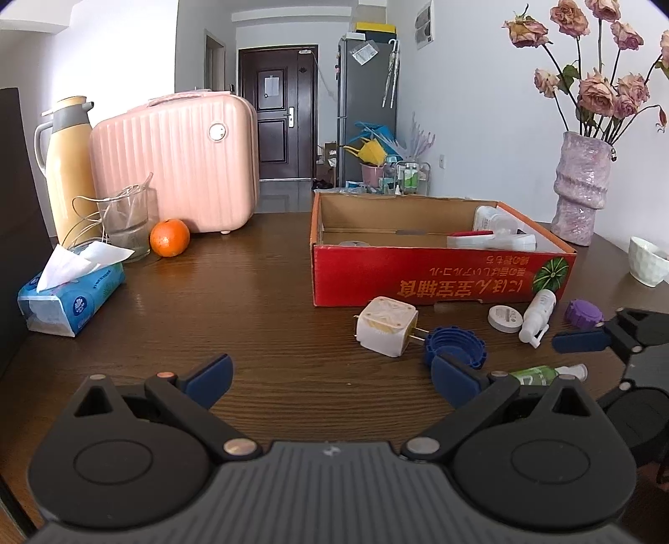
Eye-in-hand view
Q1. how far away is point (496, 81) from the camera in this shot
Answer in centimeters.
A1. It's roughly 104.2 cm from the lens.

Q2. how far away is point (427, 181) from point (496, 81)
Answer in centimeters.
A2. roughly 98.8 cm

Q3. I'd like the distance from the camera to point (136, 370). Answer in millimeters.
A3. Close to 231 mm.

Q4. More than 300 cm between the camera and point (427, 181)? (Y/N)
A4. N.

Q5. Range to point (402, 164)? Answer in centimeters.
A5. It's about 193.4 cm away.

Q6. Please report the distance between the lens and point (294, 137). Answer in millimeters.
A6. I'd estimate 4296 mm.

